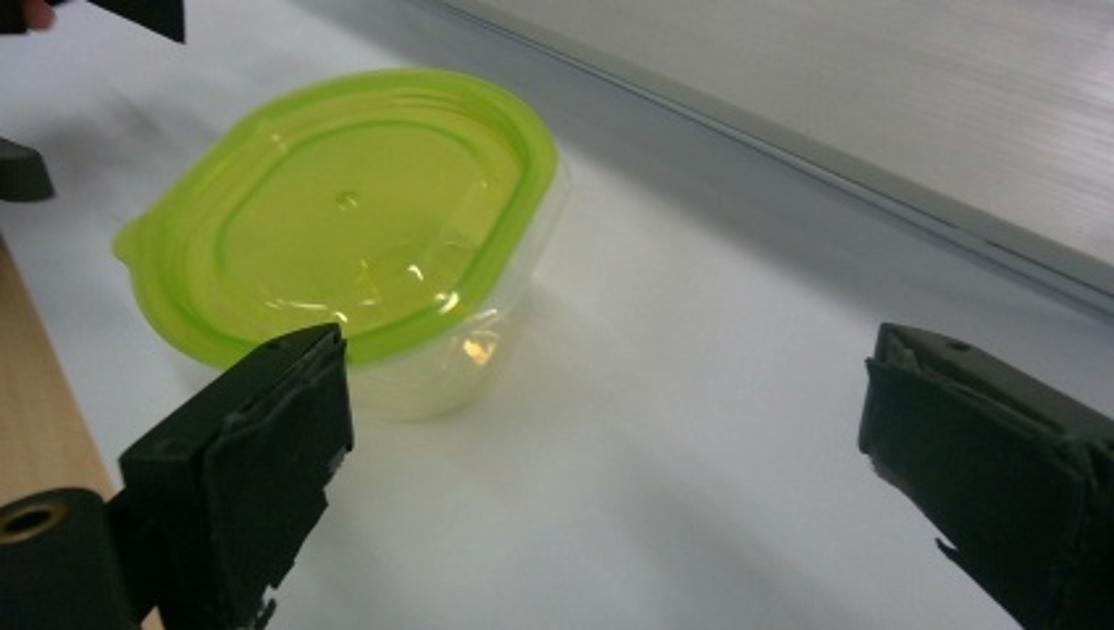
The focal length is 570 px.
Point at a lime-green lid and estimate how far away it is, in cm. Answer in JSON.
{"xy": [345, 216], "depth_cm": 15.0}
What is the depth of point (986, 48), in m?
0.214
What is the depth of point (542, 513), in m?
0.156
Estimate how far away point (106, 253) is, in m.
0.238
